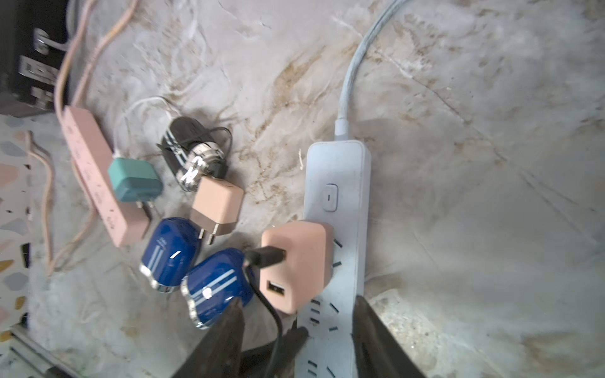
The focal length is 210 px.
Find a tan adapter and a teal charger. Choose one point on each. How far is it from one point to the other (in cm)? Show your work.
Tan adapter: at (219, 197), depth ≈ 19.7 cm
Teal charger: at (133, 176), depth ≈ 24.4 cm
Gap across the image ≈ 11.9 cm
Depth gap = 24.4 − 19.7 = 4.7 cm
Total distance = √(gap across the image² + depth gap²) = √(11.9² + 4.7²) = 12.8 cm
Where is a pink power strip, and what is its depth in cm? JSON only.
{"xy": [124, 218], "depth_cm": 25.2}
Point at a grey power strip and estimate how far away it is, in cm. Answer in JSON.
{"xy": [339, 162], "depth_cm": 14.6}
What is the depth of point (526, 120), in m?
0.131
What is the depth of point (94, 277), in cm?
33.6
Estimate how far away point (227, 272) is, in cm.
18.9
